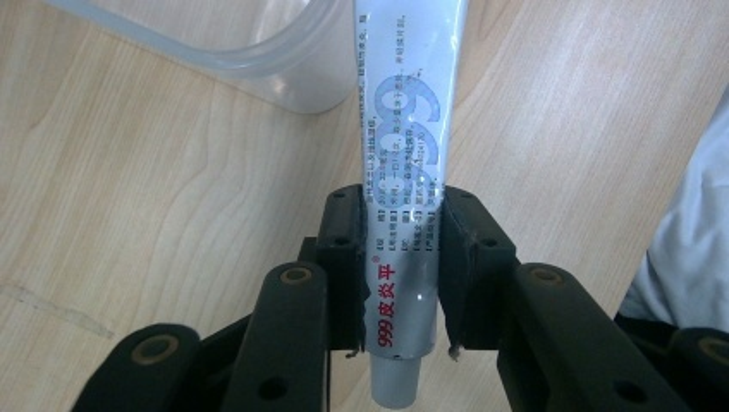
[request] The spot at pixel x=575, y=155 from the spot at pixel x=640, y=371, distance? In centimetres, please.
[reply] roughly 17.3 cm
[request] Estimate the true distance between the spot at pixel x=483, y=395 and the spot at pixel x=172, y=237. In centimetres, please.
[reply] roughly 20.3 cm
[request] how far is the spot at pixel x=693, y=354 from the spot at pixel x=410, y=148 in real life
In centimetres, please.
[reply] roughly 6.0 cm
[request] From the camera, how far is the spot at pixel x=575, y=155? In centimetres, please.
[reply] roughly 19.9 cm
